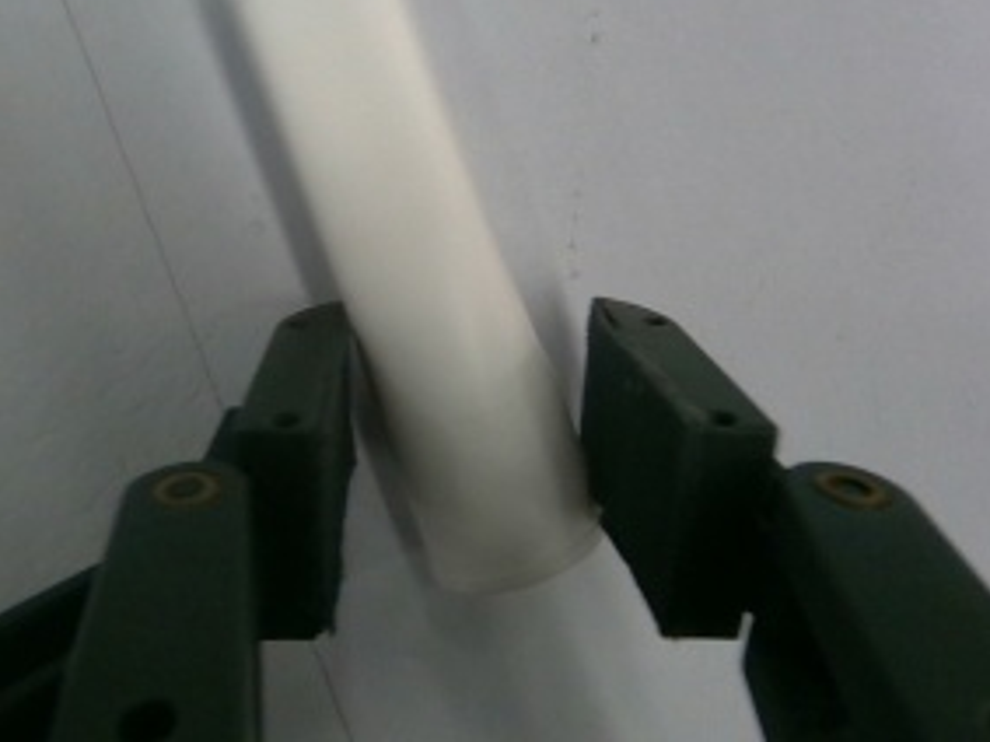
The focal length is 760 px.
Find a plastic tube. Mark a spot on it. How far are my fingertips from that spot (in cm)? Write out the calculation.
Where the fingertips would meet: at (460, 378), depth ~ 11.2 cm
Plastic tube: at (456, 358), depth ~ 9.4 cm
Forward = object depth - fingertip depth = 9.4 - 11.2 = -1.8 cm
Right of the fingertips ~ -0.2 cm
Down from the fingertips ~ -0.4 cm
Distance = sqrt(forward**2 + right**2 + down**2) = sqrt((-1.8)**2 + (-0.2)**2 + (-0.4)**2) = 1.9 cm
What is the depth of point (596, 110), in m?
0.114
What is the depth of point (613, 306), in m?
0.092
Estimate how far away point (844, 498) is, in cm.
6.6
